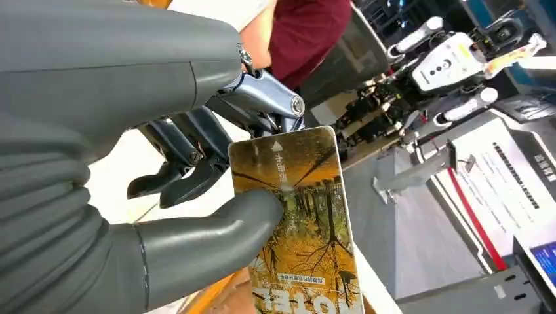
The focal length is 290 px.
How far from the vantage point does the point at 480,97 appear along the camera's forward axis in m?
1.66

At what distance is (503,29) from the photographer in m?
1.68

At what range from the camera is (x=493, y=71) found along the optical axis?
1.66 metres

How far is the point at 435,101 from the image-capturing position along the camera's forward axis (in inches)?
74.08

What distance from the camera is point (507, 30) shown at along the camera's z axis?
166.8cm

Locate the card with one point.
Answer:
[305,229]
